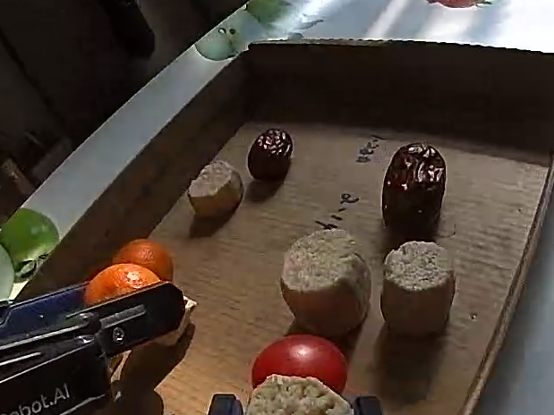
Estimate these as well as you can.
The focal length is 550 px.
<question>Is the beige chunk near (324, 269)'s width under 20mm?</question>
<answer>No.</answer>
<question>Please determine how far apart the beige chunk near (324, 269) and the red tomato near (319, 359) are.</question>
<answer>33mm.</answer>
